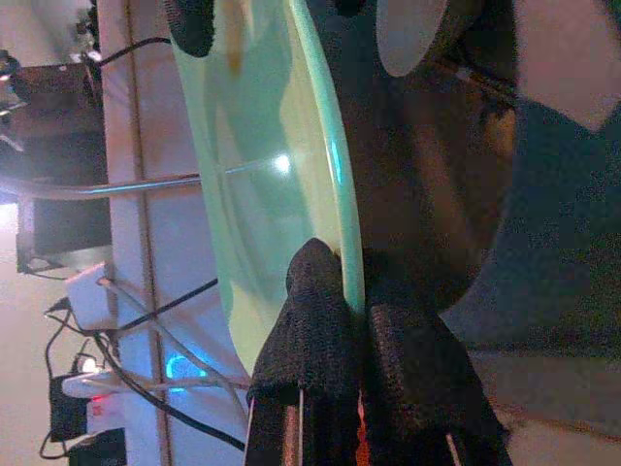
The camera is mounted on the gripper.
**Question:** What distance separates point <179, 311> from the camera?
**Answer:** Estimated at 508 millimeters.

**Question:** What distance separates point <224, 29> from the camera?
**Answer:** Estimated at 168 millimeters.

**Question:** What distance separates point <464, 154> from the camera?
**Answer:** Estimated at 407 millimeters.

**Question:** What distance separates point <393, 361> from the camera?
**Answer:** Estimated at 62 millimeters.

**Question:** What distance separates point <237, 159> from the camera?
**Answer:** Estimated at 205 millimeters.

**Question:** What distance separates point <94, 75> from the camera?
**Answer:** Estimated at 564 millimeters.

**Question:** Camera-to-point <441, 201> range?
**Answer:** Close to 447 millimeters.

